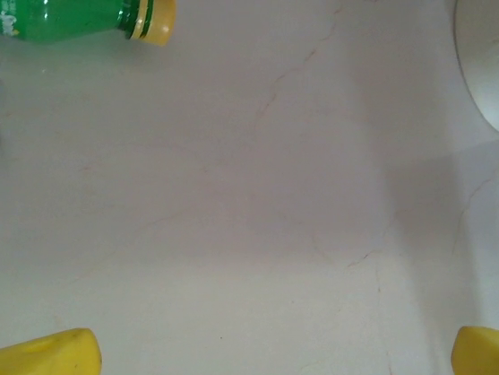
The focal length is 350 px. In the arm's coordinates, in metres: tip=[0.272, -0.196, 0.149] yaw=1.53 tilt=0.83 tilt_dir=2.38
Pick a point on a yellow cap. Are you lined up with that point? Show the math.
Yellow cap: at (156, 15)
Spot straight below the gripper: (140, 303)
Gap right in the picture: about -0.009 m, after correcting for the viewing angle (in raw pixels, the point is right of the landing spot)
Gap up in the picture: about 0.148 m
Picture right, in the arm's axes = (cos(yaw), sin(yaw)) = (cos(1.53), sin(1.53)) = (0.041, 0.999)
Picture up, in the arm's axes = (-sin(yaw), cos(yaw)) = (-0.999, 0.041)
Move = gap right * picture right + gap up * picture up = -0.009 * (0.041, 0.999) + 0.148 * (-0.999, 0.041) = (-0.148, -0.003) m
New position = tip + move = (0.272, -0.196) + (-0.148, -0.003) = (0.124, -0.199) m
Length of the move = sqrt((-0.148)^2 + (-0.003)^2) = 0.148 m
Lined up (within 0.02 m)? 0.148 >= 0.02, so no
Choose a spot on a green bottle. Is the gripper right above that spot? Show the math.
Green bottle: at (42, 21)
Spot straight below the gripper: (140, 303)
Gap right in the picture: about -0.057 m
Gap up in the picture: about 0.128 m
Picture right, in the arm's axes = (cos(yaw), sin(yaw)) = (cos(1.53), sin(1.53)) = (0.041, 0.999)
Picture up, in the arm's axes = (-sin(yaw), cos(yaw)) = (-0.999, 0.041)
Move = gap right * picture right + gap up * picture up = -0.057 * (0.041, 0.999) + 0.128 * (-0.999, 0.041) = (-0.130, -0.052) m
New position = tip + move = (0.272, -0.196) + (-0.130, -0.052) = (0.142, -0.248) m
Length of the move = sqrt((-0.130)^2 + (-0.052)^2) = 0.140 m
Lined up (within 0.02 m)? 0.140 >= 0.02, so no
